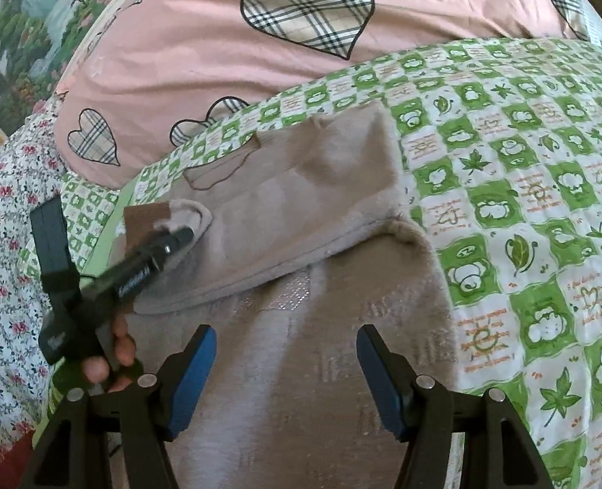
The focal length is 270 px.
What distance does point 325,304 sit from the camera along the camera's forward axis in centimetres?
18.4

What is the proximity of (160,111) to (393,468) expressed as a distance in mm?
610

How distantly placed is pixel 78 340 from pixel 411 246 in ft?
0.78

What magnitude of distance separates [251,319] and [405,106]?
0.27 meters

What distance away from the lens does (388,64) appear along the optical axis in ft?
1.05

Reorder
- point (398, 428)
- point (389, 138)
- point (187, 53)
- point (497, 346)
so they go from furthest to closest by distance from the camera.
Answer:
1. point (187, 53)
2. point (389, 138)
3. point (497, 346)
4. point (398, 428)

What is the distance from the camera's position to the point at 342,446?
0.372 feet

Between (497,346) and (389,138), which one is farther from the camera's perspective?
(389,138)

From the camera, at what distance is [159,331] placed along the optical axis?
253mm

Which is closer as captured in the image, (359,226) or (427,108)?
(359,226)

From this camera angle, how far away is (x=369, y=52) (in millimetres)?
341

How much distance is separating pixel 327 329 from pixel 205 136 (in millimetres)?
434

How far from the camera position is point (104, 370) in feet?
0.45

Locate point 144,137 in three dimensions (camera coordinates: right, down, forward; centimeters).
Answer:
(-34.5, -24.8, 48.7)

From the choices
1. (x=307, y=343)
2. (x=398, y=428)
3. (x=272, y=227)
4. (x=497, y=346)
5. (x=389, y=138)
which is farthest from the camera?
(x=272, y=227)

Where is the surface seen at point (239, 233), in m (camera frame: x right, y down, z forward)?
(-0.066, -0.012, 0.279)

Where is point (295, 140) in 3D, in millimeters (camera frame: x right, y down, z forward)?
(-5, -129, 311)

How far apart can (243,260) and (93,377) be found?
175 millimetres

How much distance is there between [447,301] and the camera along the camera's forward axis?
134 millimetres

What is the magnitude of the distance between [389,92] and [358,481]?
1.209 ft

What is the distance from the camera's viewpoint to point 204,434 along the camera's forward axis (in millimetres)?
148

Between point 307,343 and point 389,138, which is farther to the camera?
point 389,138

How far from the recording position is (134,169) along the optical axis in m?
0.58
